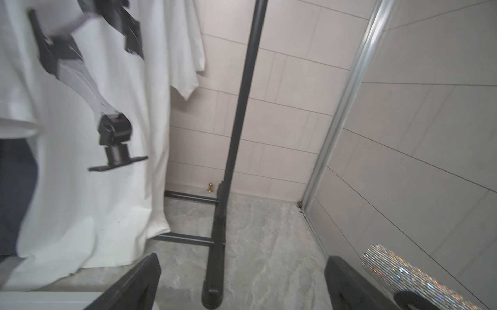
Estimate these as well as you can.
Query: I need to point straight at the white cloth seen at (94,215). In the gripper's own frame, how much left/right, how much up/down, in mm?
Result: Move 320 mm to the left and 172 mm down.
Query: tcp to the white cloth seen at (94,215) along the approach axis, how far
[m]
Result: 0.23 m in the pointing direction.
